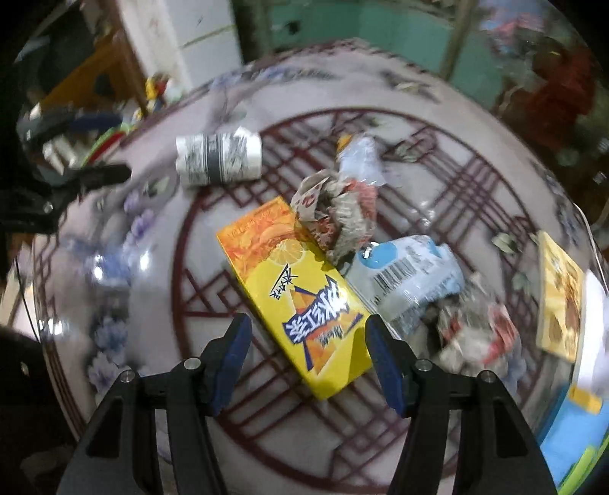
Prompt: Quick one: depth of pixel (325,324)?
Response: 143 millimetres.

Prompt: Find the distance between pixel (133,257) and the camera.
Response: 206 millimetres.

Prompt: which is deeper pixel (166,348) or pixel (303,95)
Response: Pixel (303,95).

